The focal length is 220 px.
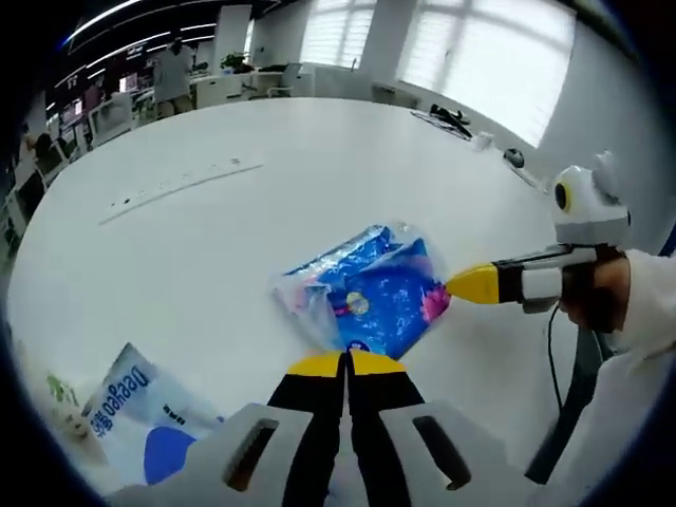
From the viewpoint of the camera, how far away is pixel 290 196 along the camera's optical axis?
27.3 cm

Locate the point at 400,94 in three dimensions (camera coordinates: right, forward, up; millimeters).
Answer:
(534, 1728, 1529)

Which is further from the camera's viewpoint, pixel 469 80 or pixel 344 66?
pixel 344 66

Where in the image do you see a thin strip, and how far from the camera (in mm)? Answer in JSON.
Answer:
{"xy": [179, 186], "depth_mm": 249}

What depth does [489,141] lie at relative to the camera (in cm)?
101.6

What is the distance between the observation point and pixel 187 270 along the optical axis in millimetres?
172

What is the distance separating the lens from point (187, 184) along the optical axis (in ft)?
0.84

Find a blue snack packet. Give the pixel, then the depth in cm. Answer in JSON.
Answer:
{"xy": [372, 297], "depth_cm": 17.1}

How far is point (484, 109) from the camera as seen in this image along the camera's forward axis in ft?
4.91

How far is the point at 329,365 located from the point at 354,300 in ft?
0.27

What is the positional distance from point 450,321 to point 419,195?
22.0 cm

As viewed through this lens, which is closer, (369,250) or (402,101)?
(369,250)

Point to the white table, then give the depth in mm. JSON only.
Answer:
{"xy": [211, 242], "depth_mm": 200}

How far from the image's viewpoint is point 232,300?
0.547ft

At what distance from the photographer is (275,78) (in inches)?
90.59

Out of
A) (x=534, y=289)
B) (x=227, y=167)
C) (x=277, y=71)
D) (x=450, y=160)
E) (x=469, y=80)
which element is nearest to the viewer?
(x=534, y=289)

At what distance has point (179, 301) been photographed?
0.494 ft

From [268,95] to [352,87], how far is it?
1.37 m

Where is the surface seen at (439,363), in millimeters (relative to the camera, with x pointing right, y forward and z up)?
(81, 164, -97)

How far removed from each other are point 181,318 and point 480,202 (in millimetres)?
518
